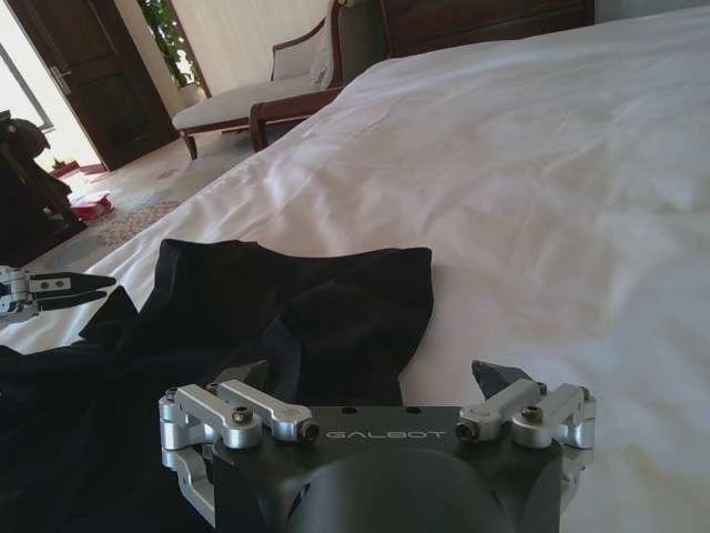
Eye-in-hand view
What's the distance from my viewpoint to the point at (x=245, y=102)?
[A] 7.07m
[B] 0.70m
[C] 3.27m
[D] 1.51m
-> C
Kindly provide the distance between the point at (x=371, y=171) and the point at (x=146, y=184).
[A] 3.42m
[B] 7.23m
-> A
Distance between the point at (x=46, y=22) and the point at (x=622, y=271) please
[A] 4.96m
[B] 2.35m
-> A
How far is the point at (x=677, y=150) from where the picture was taken?
[A] 0.25m
[B] 0.68m
[C] 0.16m
[D] 0.42m
-> D
Guess how far the point at (x=46, y=22) is from the lens.
[A] 2.55m
[B] 3.76m
[C] 1.73m
-> B
Camera distance of the point at (x=371, y=171)?
[A] 0.28m
[B] 0.13m
[C] 0.61m
[D] 1.32m
-> C
